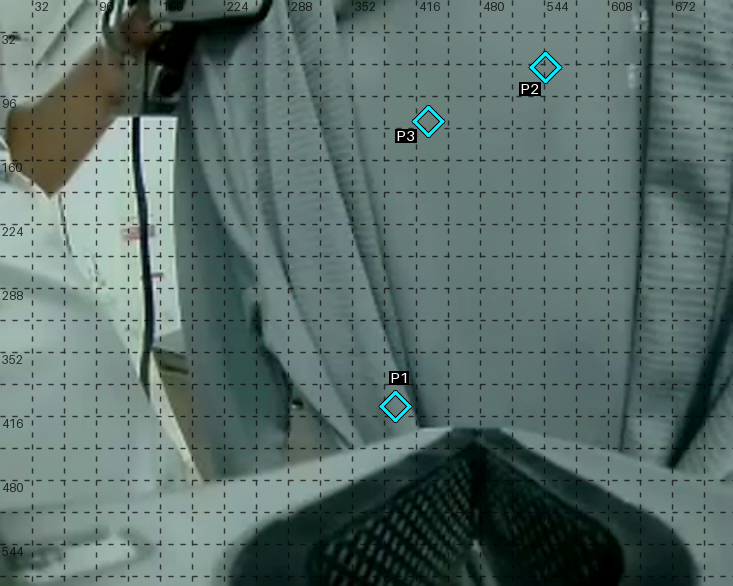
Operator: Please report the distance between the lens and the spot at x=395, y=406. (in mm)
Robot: 215
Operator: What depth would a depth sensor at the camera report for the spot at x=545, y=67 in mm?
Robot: 128
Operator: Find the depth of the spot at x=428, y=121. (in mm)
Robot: 170
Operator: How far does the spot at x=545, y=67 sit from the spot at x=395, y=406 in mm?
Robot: 187
